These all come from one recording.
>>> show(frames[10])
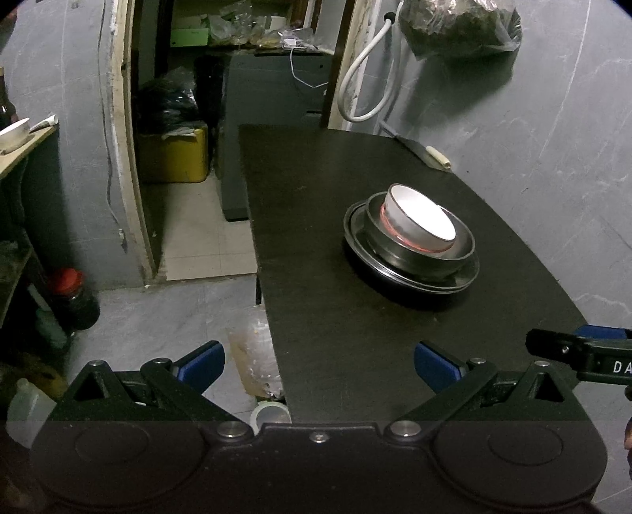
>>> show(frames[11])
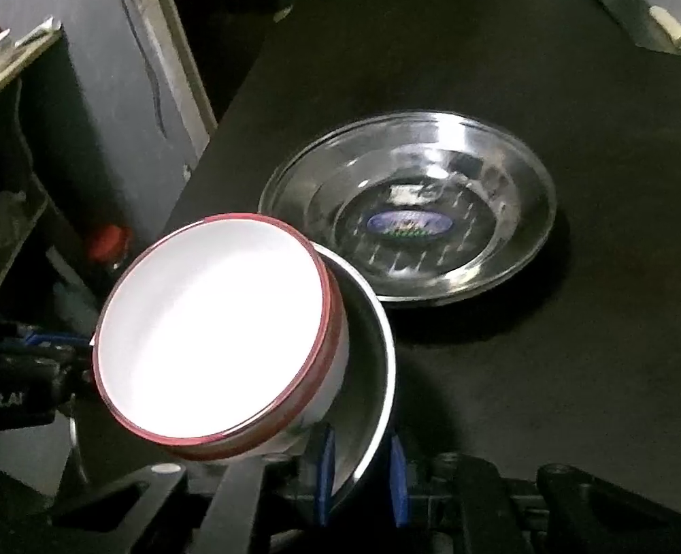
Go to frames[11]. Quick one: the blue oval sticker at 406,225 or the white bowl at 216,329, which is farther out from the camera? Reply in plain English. The farther one is the blue oval sticker.
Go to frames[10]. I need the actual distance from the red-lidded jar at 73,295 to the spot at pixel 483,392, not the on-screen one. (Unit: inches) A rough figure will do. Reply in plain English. About 48 inches apart.
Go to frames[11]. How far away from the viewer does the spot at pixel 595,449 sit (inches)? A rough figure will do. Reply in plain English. The camera is 8 inches from the spot at pixel 595,449.
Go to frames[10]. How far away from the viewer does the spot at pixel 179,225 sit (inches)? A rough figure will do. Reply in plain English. Close to 56 inches.
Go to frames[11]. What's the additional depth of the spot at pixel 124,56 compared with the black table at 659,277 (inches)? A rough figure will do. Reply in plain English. It's 28 inches farther away.
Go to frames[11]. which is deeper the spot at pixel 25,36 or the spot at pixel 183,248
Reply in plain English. That's the spot at pixel 25,36.
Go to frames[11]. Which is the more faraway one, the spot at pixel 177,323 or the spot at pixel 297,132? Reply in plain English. I think the spot at pixel 297,132.
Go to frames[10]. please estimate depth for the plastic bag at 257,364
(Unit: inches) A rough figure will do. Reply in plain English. About 26 inches from the camera.
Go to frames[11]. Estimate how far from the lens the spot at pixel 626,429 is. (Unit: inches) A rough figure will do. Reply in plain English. Depth: 8 inches.
